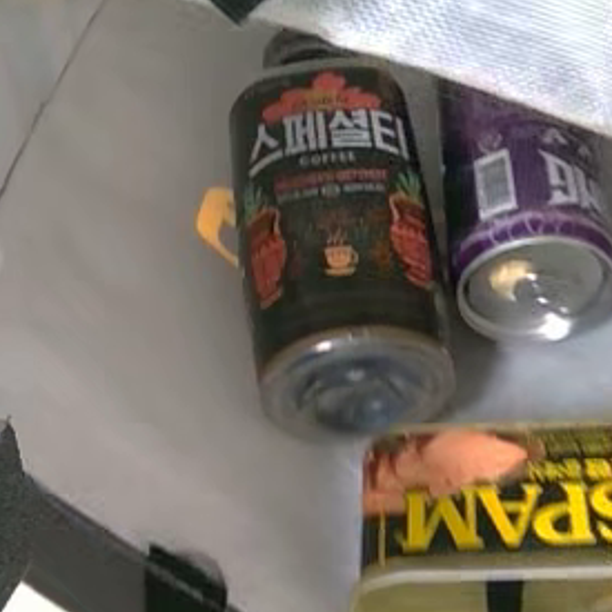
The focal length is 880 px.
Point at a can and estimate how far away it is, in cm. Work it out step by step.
Location: (535, 265)
Opposite edges: (446, 216), (609, 207)
Size in the image = √((609 − 446)² + (216 − 207)²) = 163 px
Actual size ≈ 5.3 cm
Depth = focal length × actual size / size in the image = 880 × 5.3 / 163 = 28.6 cm
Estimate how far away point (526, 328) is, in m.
0.305
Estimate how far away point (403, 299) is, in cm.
26.0
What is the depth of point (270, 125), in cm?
29.3
